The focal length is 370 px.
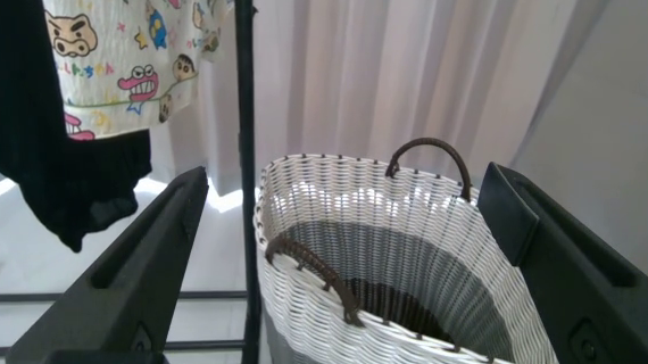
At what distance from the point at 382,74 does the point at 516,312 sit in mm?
791

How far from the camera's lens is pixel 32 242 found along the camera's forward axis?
100.1cm

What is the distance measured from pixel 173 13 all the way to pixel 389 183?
1.484 ft

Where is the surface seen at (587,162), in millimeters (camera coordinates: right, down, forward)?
(764, -58, 1068)

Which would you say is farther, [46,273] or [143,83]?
[46,273]

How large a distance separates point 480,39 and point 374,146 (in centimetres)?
45.5

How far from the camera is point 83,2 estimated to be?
39.1 cm

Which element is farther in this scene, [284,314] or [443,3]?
[443,3]

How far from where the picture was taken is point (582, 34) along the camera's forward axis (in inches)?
43.70

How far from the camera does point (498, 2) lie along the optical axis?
40.45 inches

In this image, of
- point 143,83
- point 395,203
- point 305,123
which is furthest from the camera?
point 305,123

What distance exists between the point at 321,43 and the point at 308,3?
0.371 feet

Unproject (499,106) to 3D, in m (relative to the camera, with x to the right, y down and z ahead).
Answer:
(0.583, -0.252, 1.225)

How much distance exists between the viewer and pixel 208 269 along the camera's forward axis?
101.7 centimetres

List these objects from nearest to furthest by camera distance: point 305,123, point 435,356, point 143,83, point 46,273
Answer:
1. point 435,356
2. point 143,83
3. point 46,273
4. point 305,123

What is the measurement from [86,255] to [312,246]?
0.67 meters

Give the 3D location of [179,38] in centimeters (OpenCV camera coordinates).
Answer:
(-20.9, -20.8, 52.4)

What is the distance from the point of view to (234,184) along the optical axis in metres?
1.24

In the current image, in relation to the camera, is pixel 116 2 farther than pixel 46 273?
No

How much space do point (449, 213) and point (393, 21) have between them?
62.7 centimetres

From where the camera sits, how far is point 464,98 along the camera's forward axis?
1.20 metres

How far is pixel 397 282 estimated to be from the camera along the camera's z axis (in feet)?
2.61

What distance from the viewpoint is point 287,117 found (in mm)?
1188
